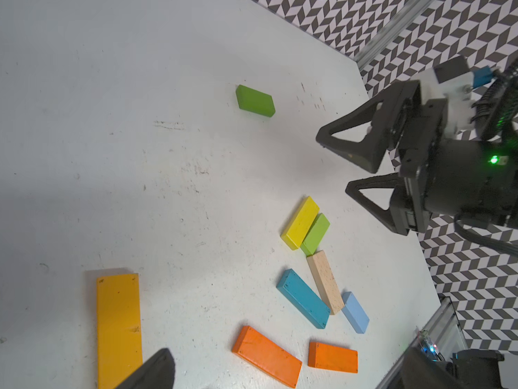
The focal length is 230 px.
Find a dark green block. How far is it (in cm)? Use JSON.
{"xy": [255, 101], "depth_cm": 36.9}
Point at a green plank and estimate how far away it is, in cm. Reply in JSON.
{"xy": [319, 226], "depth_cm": 39.0}
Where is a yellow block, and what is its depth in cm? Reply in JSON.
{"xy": [118, 290], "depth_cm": 19.7}
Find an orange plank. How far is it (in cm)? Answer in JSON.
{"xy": [264, 354], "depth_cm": 26.5}
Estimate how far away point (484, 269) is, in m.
0.594
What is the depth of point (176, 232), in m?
0.253
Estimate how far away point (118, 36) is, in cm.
27.5
